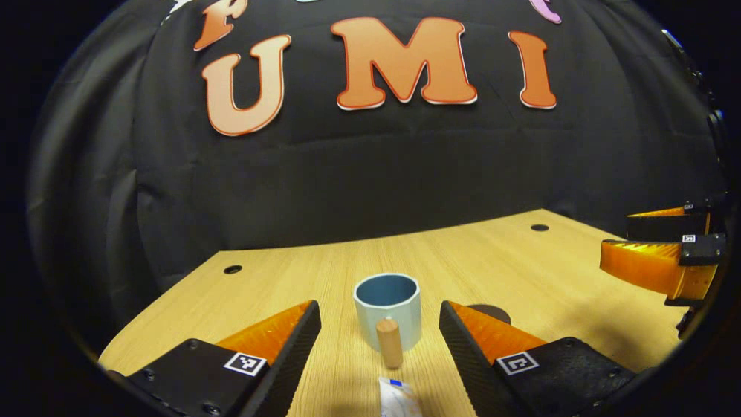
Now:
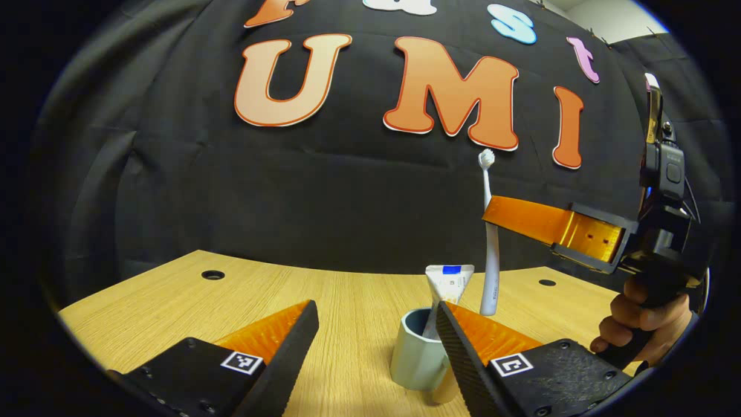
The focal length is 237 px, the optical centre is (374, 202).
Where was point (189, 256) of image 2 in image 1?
[212, 259]
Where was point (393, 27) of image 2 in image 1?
[328, 14]
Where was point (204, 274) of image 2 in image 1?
[225, 271]
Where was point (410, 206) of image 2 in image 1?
[384, 176]
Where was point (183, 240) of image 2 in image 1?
[205, 246]
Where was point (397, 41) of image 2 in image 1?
[333, 27]
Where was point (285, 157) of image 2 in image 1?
[264, 157]
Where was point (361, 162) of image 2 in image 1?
[328, 146]
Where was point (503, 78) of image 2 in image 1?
[448, 35]
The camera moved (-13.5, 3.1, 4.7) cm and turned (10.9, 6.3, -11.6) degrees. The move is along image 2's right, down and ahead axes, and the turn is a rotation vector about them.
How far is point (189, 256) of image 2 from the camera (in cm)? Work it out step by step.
Match in image 1: (212, 259)
Lens distortion: too large to triangulate
Depth by eye ≈ 52.6 cm
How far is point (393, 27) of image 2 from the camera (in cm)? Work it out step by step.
Match in image 1: (328, 14)
Lens distortion: too large to triangulate
Depth by eye ≈ 51.8 cm
